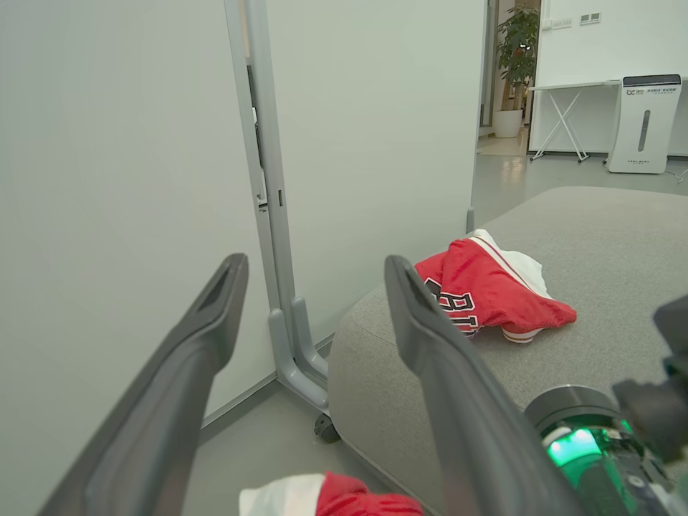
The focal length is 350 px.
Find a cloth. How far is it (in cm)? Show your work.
Pixel: (485, 282)
Endpoints: (457, 240), (531, 340)
Span in pixels = sqrt((531 - 457)^2 + (340 - 240)^2) = 124 px
True span ≈ 15.1 cm
Distance = focal length * true span / span in pixels = 350 * 15.1 / 124 = 42.6 cm
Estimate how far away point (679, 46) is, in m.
2.53
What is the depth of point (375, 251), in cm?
100.4
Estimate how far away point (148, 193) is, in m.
0.55
